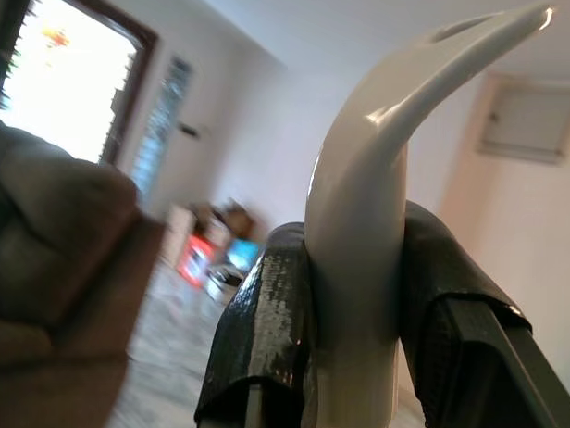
how much further is pixel (61, 365) than pixel (402, 252) from the cam
Answer in metres. Tell me briefly.
About 0.749 m further away.

Compare pixel (385, 197) with pixel (386, 412): which one is closer to the camera? Answer in a sentence.
It looks like pixel (385, 197) is nearer.

camera distance: pixel (355, 112) less than pixel (68, 330)? Answer yes or no.
yes

Need depth of the dustpan handle at pixel (361, 249) from the camera. Answer in metres. Tell me briefly.
0.071 m.

